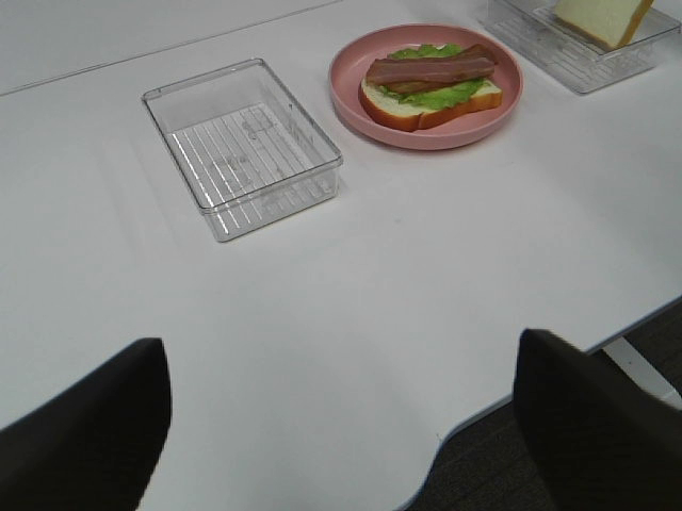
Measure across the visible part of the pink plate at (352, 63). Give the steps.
Physical size ~ 20.4 cm
Opposite edges: (330, 87), (521, 87)
Size in the image = 521 - 330 = 191 px
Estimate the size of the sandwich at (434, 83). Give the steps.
Physical size ~ 14.6 cm
Opposite edges: (360, 100), (494, 71)
Size in the image = sqrt((494 - 360)**2 + (100 - 71)**2) = 137 px
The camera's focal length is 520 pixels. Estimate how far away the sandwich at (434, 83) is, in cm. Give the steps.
Depth = focal length * physical size / size in the image = 520 * 14.6 / 137 = 55.4 cm
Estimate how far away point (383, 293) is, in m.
0.426
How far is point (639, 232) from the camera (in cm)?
46.1
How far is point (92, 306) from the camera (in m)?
0.425
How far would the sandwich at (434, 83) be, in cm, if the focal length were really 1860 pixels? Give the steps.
Depth = focal length * physical size / size in the image = 1860 * 14.6 / 137 = 198.2 cm
